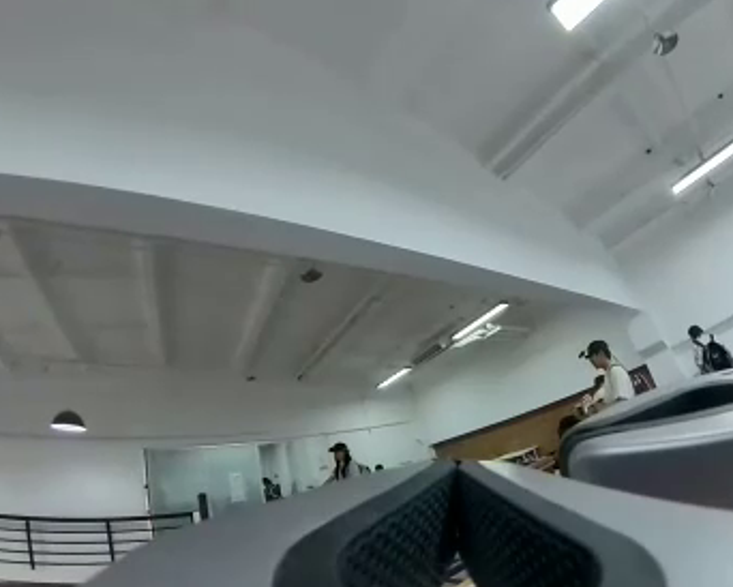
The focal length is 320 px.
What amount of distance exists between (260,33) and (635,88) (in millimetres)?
3404

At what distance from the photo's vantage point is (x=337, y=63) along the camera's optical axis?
2.19 meters

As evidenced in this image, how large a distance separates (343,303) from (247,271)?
4.270 ft

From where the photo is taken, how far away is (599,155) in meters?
2.89

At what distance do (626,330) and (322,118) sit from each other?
16.255 feet

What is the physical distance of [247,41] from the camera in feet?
6.22

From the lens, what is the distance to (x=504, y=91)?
7.884ft

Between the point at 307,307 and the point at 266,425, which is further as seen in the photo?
the point at 266,425

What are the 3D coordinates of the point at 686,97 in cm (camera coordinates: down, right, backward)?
(-229.8, 338.1, -215.3)

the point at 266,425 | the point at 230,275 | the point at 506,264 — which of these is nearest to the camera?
the point at 506,264

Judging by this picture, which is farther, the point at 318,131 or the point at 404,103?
the point at 404,103

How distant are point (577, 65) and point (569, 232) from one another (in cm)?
194.9

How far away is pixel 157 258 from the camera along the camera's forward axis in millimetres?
3234

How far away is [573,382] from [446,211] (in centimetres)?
401.3

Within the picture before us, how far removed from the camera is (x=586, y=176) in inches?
123.41

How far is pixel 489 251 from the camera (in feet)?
7.20

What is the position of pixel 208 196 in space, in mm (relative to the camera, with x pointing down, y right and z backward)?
(-396, -656, -1302)

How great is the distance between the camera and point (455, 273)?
6.668 feet

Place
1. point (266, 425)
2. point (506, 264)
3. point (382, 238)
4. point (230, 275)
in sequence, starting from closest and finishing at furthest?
1. point (382, 238)
2. point (506, 264)
3. point (230, 275)
4. point (266, 425)

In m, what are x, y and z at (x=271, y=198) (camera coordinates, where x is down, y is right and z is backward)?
(-0.429, -0.440, -1.466)

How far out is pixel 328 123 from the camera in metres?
2.01

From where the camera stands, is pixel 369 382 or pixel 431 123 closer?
pixel 431 123

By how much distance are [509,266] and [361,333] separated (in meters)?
3.09
